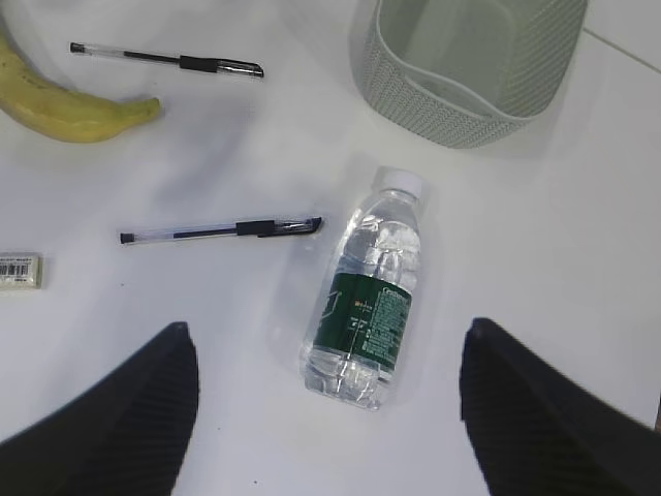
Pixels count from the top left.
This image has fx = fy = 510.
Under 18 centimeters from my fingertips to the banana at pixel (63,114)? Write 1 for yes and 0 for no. 0
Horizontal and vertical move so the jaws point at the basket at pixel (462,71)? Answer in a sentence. Lining the jaws up with the basket at pixel (462,71) requires a translation of 13.6 centimeters right and 0.8 centimeters up.
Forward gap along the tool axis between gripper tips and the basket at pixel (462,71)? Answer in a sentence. Counting only the direction the gripper points, the basket at pixel (462,71) is ahead of the jaw tips by 39.8 centimeters.
